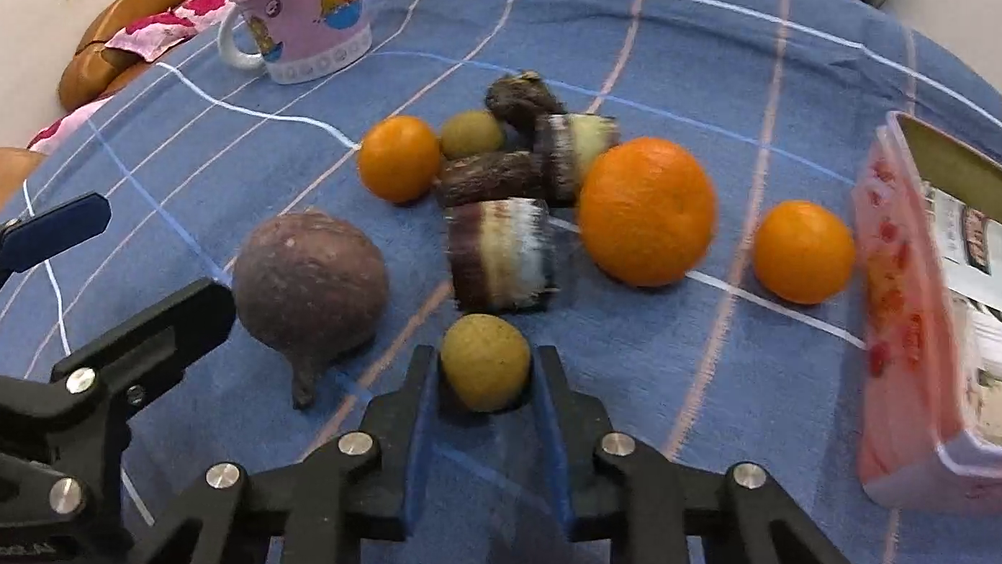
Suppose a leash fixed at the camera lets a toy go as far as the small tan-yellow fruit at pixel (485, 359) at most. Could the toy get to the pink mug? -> No.
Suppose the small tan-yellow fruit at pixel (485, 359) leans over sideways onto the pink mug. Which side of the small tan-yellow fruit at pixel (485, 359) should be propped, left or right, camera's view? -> Left.
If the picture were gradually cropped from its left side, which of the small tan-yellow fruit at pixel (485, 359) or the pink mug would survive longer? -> The small tan-yellow fruit.
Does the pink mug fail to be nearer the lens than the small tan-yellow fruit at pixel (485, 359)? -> Yes.
